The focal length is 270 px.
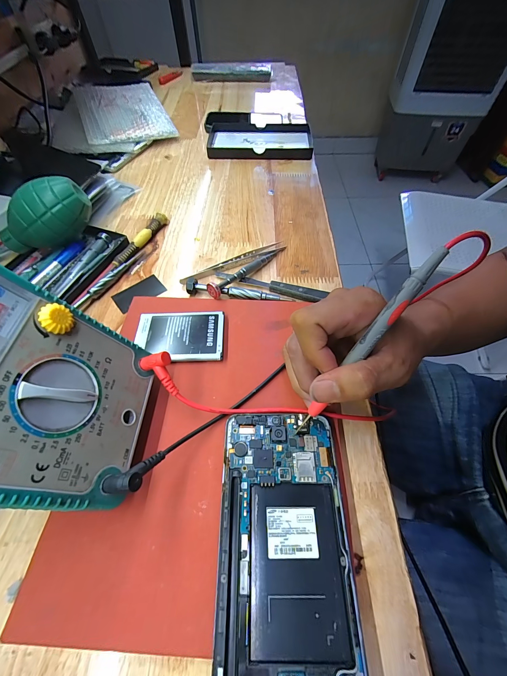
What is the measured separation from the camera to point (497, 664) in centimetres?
22.2

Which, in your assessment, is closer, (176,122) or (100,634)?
(100,634)

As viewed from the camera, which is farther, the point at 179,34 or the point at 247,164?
the point at 179,34

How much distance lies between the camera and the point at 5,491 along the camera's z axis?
0.120 meters

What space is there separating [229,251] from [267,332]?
132mm

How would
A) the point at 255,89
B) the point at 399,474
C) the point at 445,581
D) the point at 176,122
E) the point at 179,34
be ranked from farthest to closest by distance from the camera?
the point at 179,34 > the point at 255,89 > the point at 176,122 > the point at 399,474 > the point at 445,581

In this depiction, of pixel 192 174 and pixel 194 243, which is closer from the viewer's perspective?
pixel 194 243

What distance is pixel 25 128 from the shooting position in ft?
1.746

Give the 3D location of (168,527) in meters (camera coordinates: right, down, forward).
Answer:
(-0.054, 0.121, 0.172)

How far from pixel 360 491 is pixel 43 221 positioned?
14.64 inches

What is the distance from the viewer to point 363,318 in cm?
16.9

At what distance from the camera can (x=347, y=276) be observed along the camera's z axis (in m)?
1.323

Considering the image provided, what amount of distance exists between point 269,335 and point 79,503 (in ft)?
0.580

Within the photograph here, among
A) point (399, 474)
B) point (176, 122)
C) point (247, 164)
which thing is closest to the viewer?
point (399, 474)

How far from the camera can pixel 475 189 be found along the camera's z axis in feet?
6.337

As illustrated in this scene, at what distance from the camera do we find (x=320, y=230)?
1.154 feet

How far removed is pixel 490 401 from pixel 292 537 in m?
0.366

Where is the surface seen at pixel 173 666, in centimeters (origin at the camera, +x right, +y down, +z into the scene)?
(-4.3, 17.7, 14.5)

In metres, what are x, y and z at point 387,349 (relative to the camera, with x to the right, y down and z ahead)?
(0.087, 0.007, 0.176)

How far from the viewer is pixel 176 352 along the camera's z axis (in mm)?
234

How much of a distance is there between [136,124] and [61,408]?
53.6 cm

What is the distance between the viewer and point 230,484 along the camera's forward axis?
0.591 feet

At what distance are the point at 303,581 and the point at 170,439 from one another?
4.72 inches
